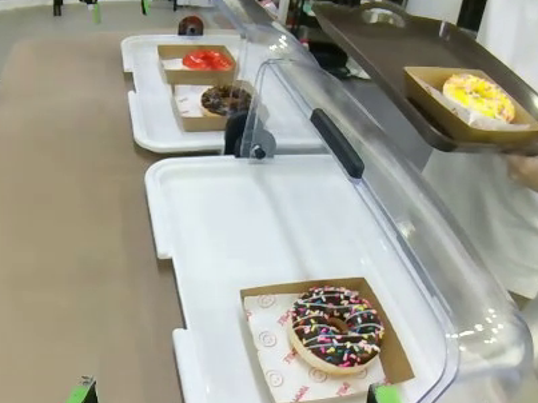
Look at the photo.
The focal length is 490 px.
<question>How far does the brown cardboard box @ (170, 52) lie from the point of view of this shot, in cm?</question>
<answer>about 92.6 cm</answer>
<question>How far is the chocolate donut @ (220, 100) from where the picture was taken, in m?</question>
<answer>about 0.765 m</answer>
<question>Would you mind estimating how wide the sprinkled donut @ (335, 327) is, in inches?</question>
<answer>about 3.6 in</answer>
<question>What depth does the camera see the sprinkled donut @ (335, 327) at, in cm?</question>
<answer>about 44.0 cm</answer>
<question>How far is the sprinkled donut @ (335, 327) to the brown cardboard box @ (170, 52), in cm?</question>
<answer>about 71.2 cm</answer>
